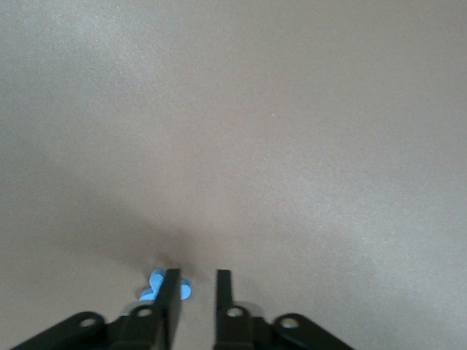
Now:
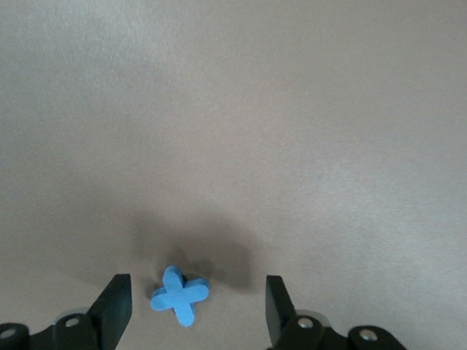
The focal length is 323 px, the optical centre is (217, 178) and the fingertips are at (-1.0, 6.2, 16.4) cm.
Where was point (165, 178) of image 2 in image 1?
[151, 191]
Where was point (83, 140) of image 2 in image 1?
[77, 159]
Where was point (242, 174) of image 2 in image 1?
[218, 186]
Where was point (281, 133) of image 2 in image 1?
[251, 150]
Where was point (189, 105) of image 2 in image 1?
[170, 127]
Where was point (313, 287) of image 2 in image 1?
[284, 285]
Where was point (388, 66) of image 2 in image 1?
[343, 91]
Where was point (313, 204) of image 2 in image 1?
[281, 211]
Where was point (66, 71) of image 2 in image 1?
[61, 98]
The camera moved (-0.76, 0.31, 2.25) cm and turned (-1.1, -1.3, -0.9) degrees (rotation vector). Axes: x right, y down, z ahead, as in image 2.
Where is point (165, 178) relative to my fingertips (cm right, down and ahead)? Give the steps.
In image 1: (151, 191)
Lens distortion: small
With the camera's turn undone = (151, 191) rotated by (1.1, 1.3, 0.9) degrees = (158, 184)
Shift in x = 158 − 165 = -7 px, too small to triangulate
Depth by eye ≈ 16.1 cm
Right of the camera = (x − centre x) × depth ÷ focal length = (165 − 217) × 16.1 ÷ 323 = -2.6 cm
Down from the camera = (y − centre y) × depth ÷ focal length = (178 − 178) × 16.1 ÷ 323 = 0.0 cm
Offset = (right, down, depth) − fingertips = (-2.6, 0.0, 16.1) − (-1.0, 6.2, 16.4) = (-1.6, -6.2, -0.3) cm
Between the fingers? no
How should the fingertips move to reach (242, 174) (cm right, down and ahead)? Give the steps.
In image 1: (218, 186)
Lens distortion: small
With the camera's turn undone = (218, 186) rotated by (1.1, 1.3, 0.9) degrees = (225, 180)
Shift in x = 225 − 242 = -17 px
Pixels from centre = 225 − 217 = 8 px
Depth = (focal length × move right − pixels from centre × move ahead) ÷ shift = (323 × (-0.76) − 8 × 2.25) ÷ (-17) = (-245.48 − 18) ÷ (-17) = -263.48 ÷ (-17) = 15.5 cm
Right of the camera = (x − centre x) × depth ÷ focal length = (242 − 217) × 15.5 ÷ 323 = 1.2 cm
Down from the camera = (y − centre y) × depth ÷ focal length = (174 − 178) × 15.5 ÷ 323 = -0.2 cm
Offset = (right, down, depth) − fingertips = (1.2, -0.2, 15.5) − (-1.0, 6.2, 16.4) = (2.2, -6.4, -0.9) cm
Between the fingers? no
